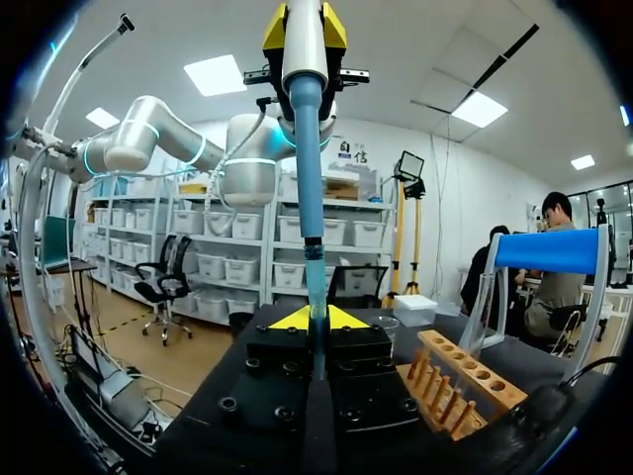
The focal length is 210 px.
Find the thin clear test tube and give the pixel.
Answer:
(318, 346)

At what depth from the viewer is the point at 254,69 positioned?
5.129ft

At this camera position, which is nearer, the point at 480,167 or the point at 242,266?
the point at 242,266

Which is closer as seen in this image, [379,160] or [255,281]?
[255,281]

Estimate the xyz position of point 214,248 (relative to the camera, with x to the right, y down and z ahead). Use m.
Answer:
(-1.281, 0.201, 2.274)

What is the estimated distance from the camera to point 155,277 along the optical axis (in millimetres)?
1638

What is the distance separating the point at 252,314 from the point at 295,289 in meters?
0.477

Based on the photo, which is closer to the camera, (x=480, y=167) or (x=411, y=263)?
(x=411, y=263)

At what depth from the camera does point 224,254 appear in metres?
2.238

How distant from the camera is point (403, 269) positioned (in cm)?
236.9

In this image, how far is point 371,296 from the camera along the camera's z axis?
155.5cm

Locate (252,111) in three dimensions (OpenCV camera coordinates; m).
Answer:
(-0.909, -1.612, 2.348)

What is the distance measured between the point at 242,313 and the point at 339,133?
7.790 ft

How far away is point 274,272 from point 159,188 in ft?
5.508

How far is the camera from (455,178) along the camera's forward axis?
8.175 feet

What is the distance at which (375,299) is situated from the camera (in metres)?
1.555

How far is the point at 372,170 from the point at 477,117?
1.640 metres

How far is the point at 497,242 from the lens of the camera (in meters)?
0.327

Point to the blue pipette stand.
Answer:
[558, 249]
